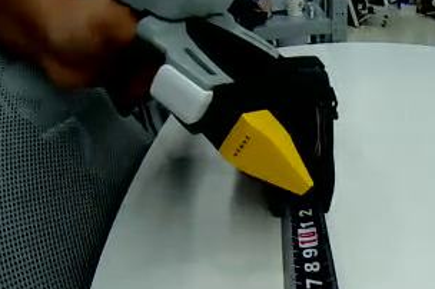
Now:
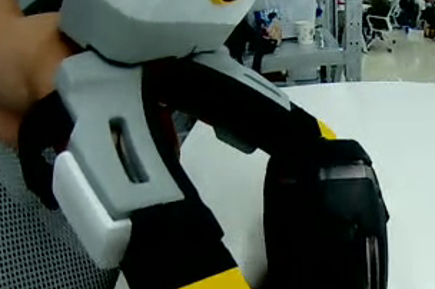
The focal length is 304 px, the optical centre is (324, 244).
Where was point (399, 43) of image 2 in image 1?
[392, 18]
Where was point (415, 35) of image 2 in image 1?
[408, 10]
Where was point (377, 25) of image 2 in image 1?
[372, 0]
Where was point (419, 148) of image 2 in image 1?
[384, 87]
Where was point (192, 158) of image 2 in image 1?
hidden
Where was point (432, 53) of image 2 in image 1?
[425, 28]
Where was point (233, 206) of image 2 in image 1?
hidden
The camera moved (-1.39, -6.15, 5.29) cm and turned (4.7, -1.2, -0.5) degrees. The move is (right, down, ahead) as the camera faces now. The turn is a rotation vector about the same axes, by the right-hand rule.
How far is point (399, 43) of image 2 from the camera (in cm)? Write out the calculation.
Match in image 1: (392, 18)
Lens distortion: too large to triangulate
Depth by eye ≈ 371.8 cm
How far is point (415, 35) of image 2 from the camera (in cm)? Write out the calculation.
Match in image 1: (408, 10)
Lens distortion: too large to triangulate
Depth by eye ≈ 386.5 cm
